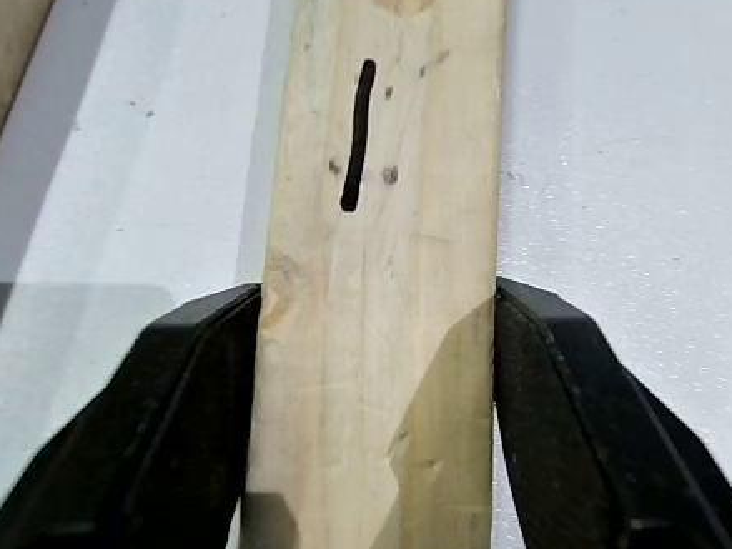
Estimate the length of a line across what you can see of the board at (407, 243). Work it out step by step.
True size ~ 4.0 cm
Endpoints: (269, 237), (494, 248)
Size in the image = sqrt((494 - 269)**2 + (248 - 237)**2) = 225 px
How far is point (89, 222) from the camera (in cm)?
11.6
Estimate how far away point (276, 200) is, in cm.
9.2
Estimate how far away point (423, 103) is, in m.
0.095
